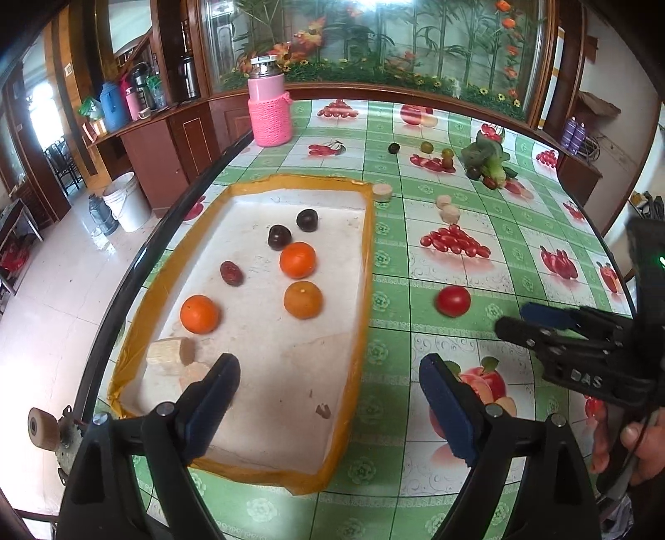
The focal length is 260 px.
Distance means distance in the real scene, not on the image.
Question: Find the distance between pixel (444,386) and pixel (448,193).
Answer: Looks like 33.9 cm.

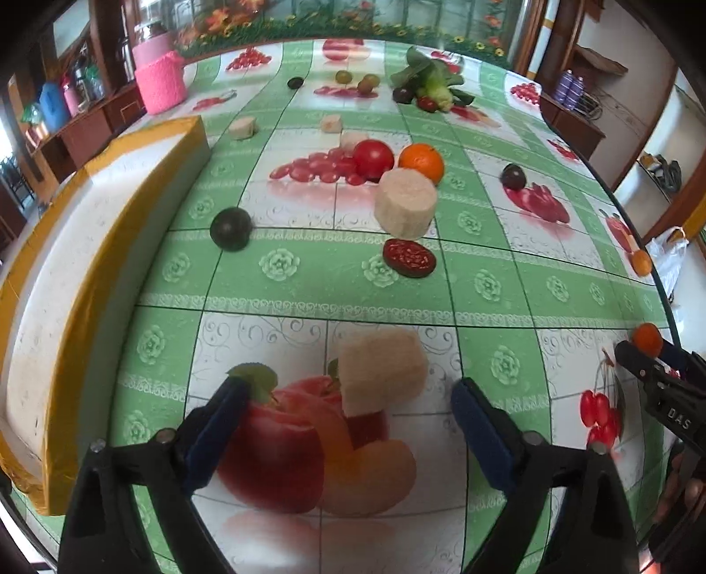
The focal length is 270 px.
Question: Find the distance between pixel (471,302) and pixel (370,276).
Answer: Looks like 5.9 cm.

